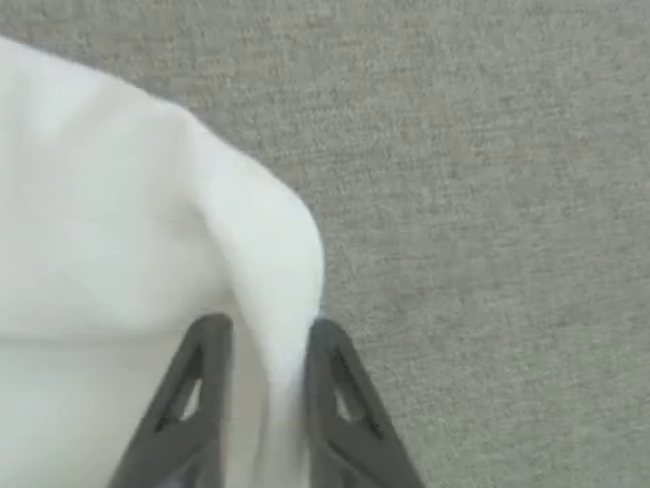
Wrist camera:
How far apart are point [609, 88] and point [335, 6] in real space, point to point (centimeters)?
Roughly 6.8 cm
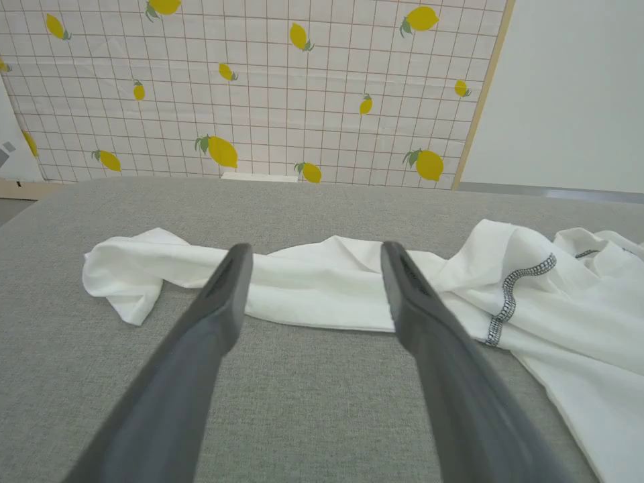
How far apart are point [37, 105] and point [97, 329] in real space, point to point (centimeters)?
Roughly 96.5 cm
